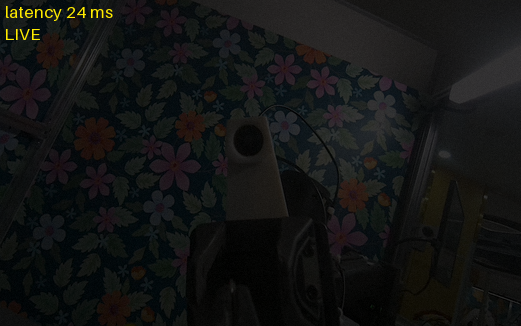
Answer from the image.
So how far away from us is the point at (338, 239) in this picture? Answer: roughly 77.5 cm
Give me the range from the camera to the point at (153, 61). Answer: roughly 78.1 cm
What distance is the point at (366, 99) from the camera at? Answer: roughly 84.0 cm
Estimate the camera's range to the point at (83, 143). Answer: roughly 72.7 cm
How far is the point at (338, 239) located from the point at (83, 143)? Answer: roughly 77.3 cm
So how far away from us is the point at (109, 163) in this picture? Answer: roughly 72.9 cm
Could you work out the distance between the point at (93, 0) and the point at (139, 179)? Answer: roughly 50.1 cm
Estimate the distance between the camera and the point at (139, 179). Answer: roughly 73.3 cm
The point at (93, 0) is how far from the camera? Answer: roughly 70.5 cm
